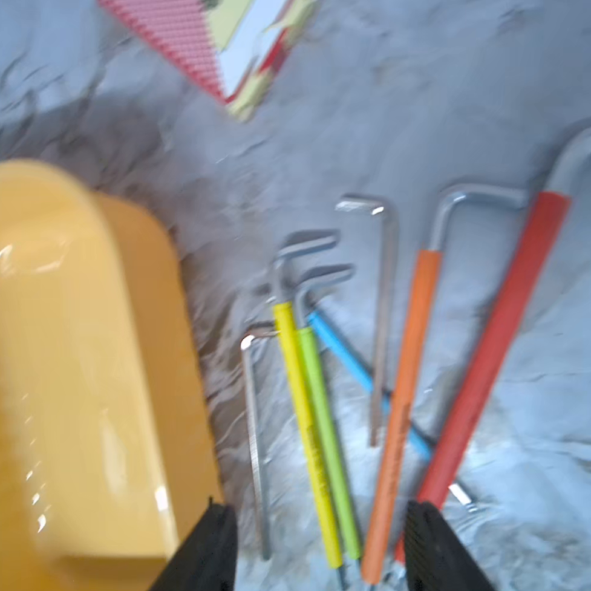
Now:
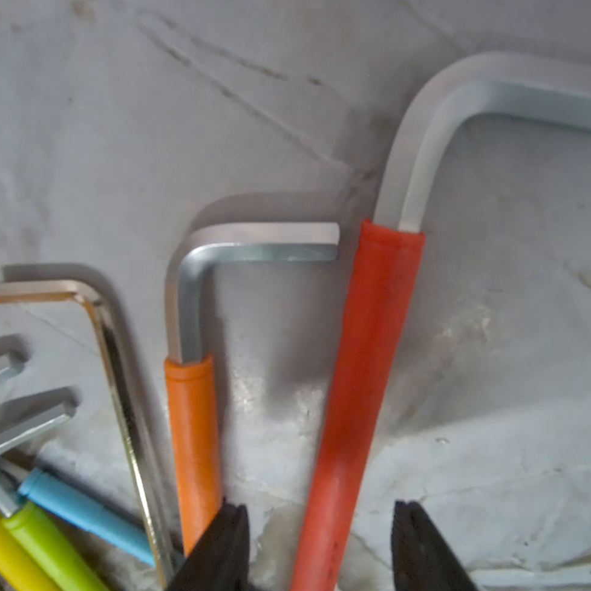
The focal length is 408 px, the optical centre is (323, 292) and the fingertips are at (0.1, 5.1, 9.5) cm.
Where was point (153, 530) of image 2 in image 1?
[372, 367]
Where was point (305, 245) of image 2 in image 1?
[508, 198]
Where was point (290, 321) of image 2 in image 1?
[485, 245]
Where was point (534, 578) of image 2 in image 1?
out of view
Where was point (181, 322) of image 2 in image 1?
[433, 227]
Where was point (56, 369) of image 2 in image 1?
[349, 252]
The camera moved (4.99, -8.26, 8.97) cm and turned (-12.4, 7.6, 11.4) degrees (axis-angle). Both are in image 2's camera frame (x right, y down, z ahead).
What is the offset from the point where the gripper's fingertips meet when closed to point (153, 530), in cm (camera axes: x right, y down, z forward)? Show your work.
In image 1: (372, 367)
Lens distortion: small
Without the rotation = (372, 367) rotated by (12.4, -7.6, -11.4) degrees = (322, 273)
Disparity in y = 273 - 530 = -257 px
Pixels from centre = 273 - 292 = -19 px
Depth = (focal length * move down - pixels from centre * move ahead) / disparity = (408 * (-8.26) - (-19) * 8.97) / (-257) = (-3370.08 - (-170.43)) / (-257) = -3199.65 / (-257) = 12.5 cm
Right of the camera ≈ -5.2 cm
Down from the camera ≈ 6.8 cm
From the fingertips = (right, down, depth) - fingertips = (-5.2, 6.8, 12.5) - (0.1, 5.1, 9.5) = (-5.3, 1.7, 3.0) cm
Between the fingers? no
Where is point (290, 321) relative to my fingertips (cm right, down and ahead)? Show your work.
In image 1: (485, 245)
Lens distortion: small
Without the rotation = (485, 245) rotated by (12.4, -7.6, -11.4) degrees = (411, 129)
Disparity in y = 129 - 321 = -192 px
Pixels from centre = 129 - 292 = -163 px
Depth = (focal length * move down - pixels from centre * move ahead) / disparity = (408 * (-8.26) - (-163) * 8.97) / (-192) = (-3370.08 - (-1462.11)) / (-192) = -1907.97 / (-192) = 9.9 cm
Right of the camera = (x - centre x) * depth / focal length = (290 - 323) * 9.9 / 408 = -0.8 cm
Down from the camera = (y - centre y) * depth / focal length = (321 - 292) * 9.9 / 408 = 0.7 cm
From the fingertips = (right, down, depth) - fingertips = (-0.8, 0.7, 9.9) - (0.1, 5.1, 9.5) = (-0.9, -4.4, 0.4) cm
Between the fingers? no
